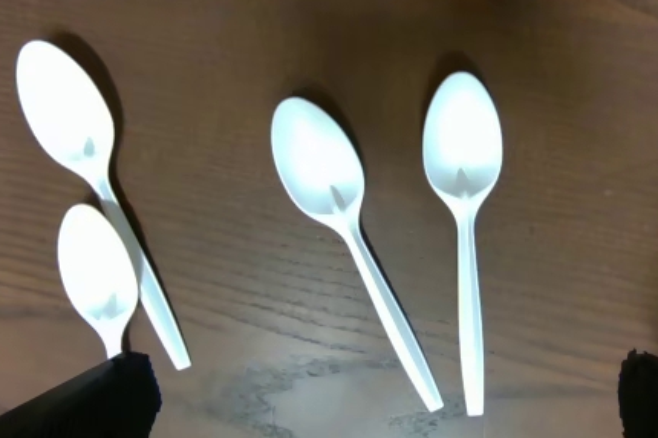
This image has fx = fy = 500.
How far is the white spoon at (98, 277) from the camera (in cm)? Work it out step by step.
Real size ≈ 6.8 cm
Endpoints: (72, 208), (122, 340)
Size in pixels = √((122 − 72)² + (340 − 208)²) = 141 px
Distance = focal length × real size ÷ size in pixels = 500 × 6.8 ÷ 141 = 24.1 cm
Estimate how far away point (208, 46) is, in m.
0.240
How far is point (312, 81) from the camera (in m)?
0.241
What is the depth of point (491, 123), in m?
0.229
